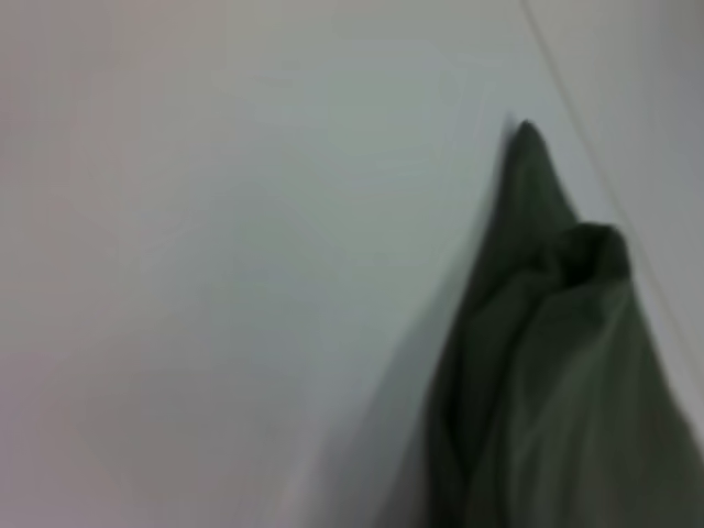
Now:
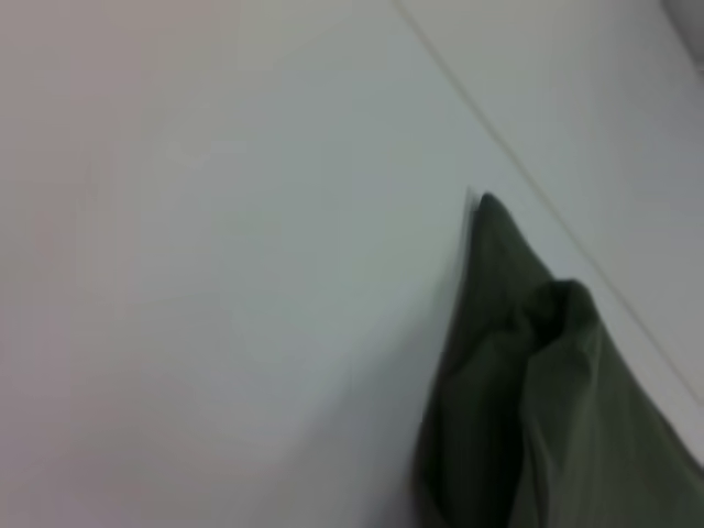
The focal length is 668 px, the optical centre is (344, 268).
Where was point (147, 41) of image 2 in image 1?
out of view
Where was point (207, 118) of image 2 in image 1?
out of view
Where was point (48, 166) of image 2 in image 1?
out of view
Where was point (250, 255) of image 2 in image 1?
[255, 45]
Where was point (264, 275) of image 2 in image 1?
[269, 72]
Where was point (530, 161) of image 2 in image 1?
[568, 45]
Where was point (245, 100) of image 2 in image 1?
out of view
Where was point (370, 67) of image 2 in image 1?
out of view
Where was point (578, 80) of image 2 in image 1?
out of view
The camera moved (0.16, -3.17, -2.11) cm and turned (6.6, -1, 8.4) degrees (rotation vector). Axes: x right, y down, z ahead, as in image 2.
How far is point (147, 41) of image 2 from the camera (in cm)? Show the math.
Same point in image 1: out of view, so can't triangulate
Depth ~ 21.2 cm
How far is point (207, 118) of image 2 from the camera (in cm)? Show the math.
Same point in image 1: out of view, so can't triangulate
Depth ~ 21.8 cm
